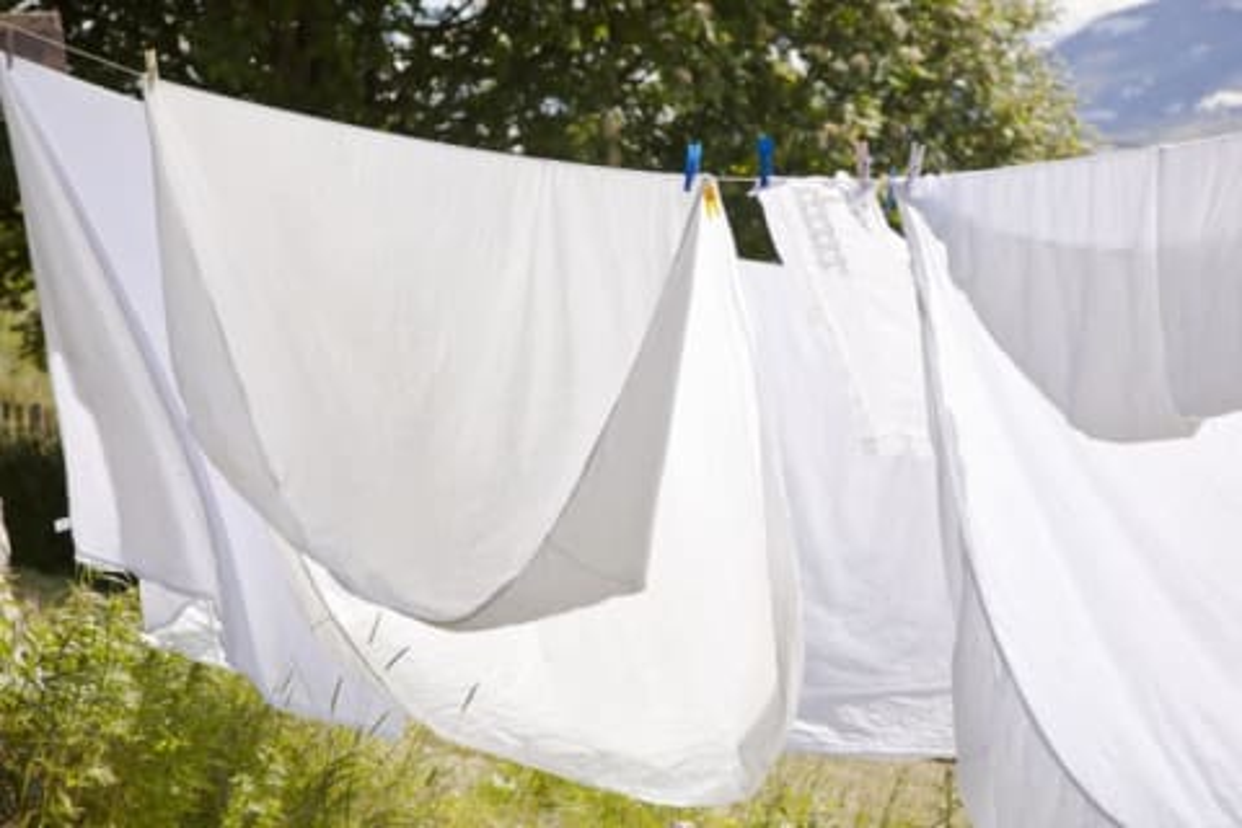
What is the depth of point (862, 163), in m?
3.017
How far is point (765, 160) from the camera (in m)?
3.034
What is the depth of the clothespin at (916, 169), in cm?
272.6
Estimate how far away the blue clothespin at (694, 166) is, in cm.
279.1
